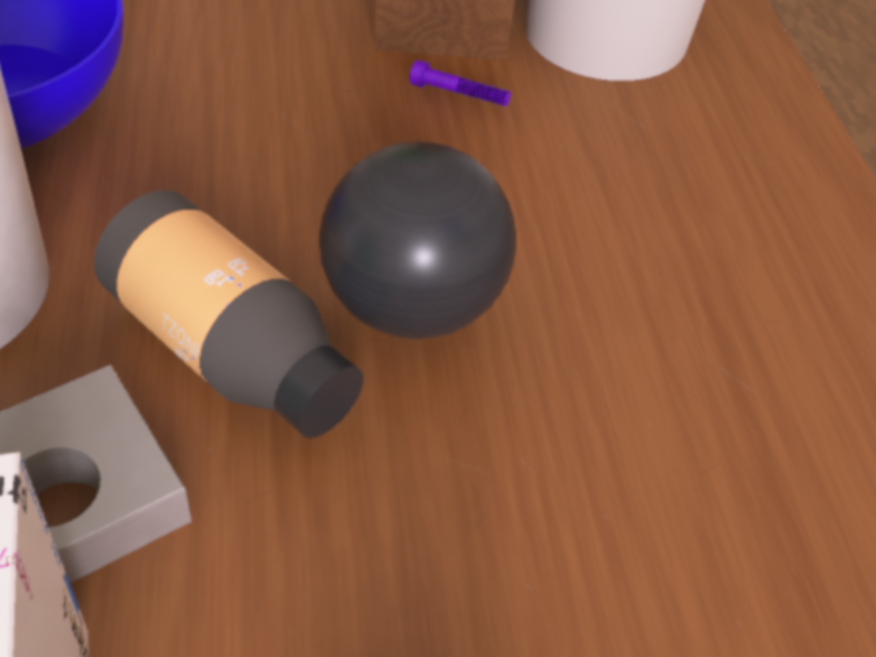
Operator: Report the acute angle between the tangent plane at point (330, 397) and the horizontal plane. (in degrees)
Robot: Approx. 90°
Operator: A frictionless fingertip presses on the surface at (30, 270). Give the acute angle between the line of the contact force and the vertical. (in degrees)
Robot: Approx. 88°
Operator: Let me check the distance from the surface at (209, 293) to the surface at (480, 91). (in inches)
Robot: Approx. 8.1 inches
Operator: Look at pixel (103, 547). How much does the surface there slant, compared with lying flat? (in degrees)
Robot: Approx. 90°
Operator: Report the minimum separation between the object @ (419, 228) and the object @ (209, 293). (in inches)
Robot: Approx. 0.4 inches
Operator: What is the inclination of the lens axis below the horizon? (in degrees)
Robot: Approx. 49°
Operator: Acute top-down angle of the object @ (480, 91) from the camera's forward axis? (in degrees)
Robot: Approx. 73°
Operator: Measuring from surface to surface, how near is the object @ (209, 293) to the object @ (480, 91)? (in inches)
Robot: Approx. 5.9 inches
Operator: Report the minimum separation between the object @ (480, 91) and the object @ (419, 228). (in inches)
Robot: Approx. 4.1 inches
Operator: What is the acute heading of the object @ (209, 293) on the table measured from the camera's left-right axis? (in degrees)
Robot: Approx. 43°
